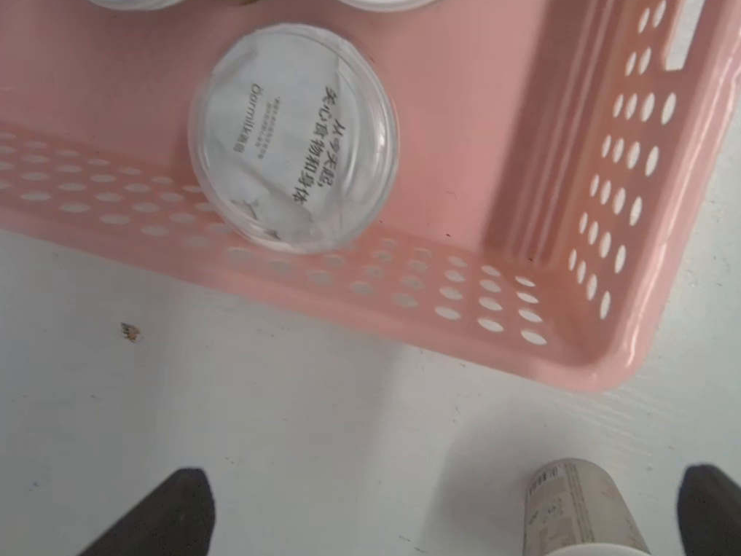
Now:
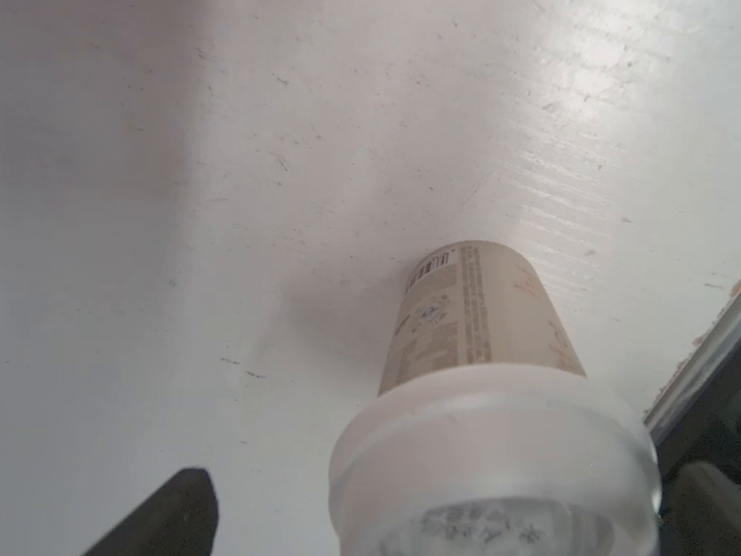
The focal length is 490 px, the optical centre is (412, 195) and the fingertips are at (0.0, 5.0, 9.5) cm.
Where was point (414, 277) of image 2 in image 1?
[535, 482]
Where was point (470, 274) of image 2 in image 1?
[573, 484]
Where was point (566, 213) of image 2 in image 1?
[631, 442]
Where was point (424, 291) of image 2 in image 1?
[545, 494]
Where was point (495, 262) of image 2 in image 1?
[588, 476]
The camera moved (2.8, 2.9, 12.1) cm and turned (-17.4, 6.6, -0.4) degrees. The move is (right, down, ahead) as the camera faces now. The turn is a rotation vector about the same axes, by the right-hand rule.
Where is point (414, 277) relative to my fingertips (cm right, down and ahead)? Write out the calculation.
In image 1: (535, 482)
Lens distortion: small
Corrected for the turn = (535, 482) rotated by (17.4, -6.6, 0.4) degrees = (464, 305)
Parallax in x = 464 - 414 = 50 px
Pixels from centre = 464 - 412 = 52 px
Depth = (focal length · move right - pixels from centre · move ahead) / parallax = (490 · 2.8 - 52 · 12.1) / 50 = (1372 - 629.2) / 50 = 742.8 / 50 = 14.9 cm
Right of the camera ≈ 0.1 cm
Down from the camera ≈ 2.3 cm
Offset = (right, down, depth) - fingertips = (0.1, 2.3, 14.9) - (0.0, 5.0, 9.5) = (0.1, -2.7, 5.4) cm
Between the fingers? no
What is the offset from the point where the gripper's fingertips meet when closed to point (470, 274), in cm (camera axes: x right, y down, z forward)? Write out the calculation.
In image 1: (573, 484)
Lens distortion: small, but non-square pixels can throw off triangulation
Depth ≈ 13.2 cm
Right of the camera = (x - centre x) · depth / focal length = (470 - 412) · 13.2 / 490 = 1.6 cm
Down from the camera = (y - centre y) · depth / focal length = (274 - 195) · 13.2 / 490 = 2.1 cm
Offset = (right, down, depth) - fingertips = (1.6, 2.1, 13.2) - (0.0, 5.0, 9.5) = (1.6, -2.9, 3.7) cm
Between the fingers? no
